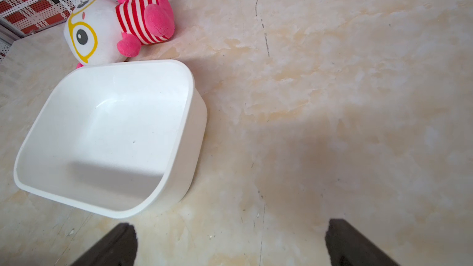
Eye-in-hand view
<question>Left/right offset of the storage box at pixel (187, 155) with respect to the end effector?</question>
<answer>Left: 43 mm.</answer>
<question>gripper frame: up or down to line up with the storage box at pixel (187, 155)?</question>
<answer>Down.</answer>
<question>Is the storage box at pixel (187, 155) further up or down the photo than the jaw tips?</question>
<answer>Up.</answer>
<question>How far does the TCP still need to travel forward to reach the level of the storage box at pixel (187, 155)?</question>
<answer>Approximately 115 mm.</answer>
